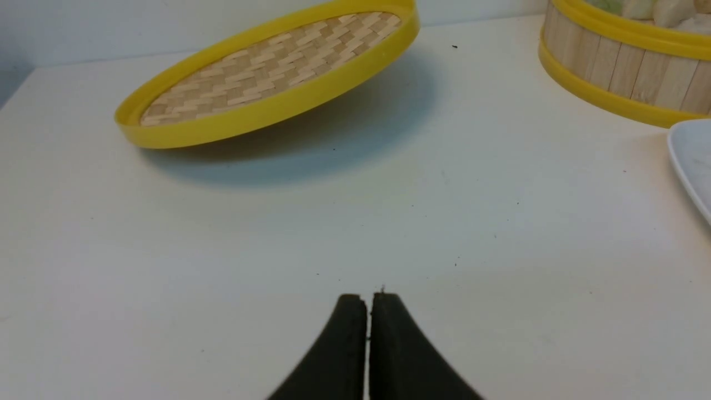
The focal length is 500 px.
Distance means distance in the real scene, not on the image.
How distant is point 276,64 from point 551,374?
14.07 inches

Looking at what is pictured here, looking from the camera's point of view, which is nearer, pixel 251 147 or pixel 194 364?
pixel 194 364

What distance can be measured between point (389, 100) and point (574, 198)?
188 millimetres

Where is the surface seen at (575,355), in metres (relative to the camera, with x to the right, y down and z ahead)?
(0.109, 0.075, 0.253)

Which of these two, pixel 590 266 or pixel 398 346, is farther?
pixel 590 266

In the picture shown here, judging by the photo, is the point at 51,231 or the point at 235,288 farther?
the point at 51,231

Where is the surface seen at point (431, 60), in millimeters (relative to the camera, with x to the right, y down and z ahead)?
(75, -148, 507)

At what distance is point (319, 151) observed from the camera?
1.317 ft

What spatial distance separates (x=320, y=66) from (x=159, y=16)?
0.221 metres

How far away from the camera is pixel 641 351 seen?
252 mm

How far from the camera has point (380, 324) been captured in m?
0.099

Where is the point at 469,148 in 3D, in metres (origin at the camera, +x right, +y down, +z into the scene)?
(0.086, -0.045, 0.391)

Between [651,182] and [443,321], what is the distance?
7.41 inches

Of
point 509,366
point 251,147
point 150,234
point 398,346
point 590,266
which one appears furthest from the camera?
point 251,147

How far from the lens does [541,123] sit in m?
0.410

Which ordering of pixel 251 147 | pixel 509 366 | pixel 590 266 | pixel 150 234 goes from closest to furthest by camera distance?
pixel 509 366, pixel 590 266, pixel 150 234, pixel 251 147

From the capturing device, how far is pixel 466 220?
0.332m

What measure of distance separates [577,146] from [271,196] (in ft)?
0.765

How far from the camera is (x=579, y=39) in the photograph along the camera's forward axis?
412mm

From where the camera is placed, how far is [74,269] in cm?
32.5

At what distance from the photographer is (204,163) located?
403mm

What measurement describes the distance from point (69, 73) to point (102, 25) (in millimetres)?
64

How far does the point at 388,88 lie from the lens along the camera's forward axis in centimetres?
47.0
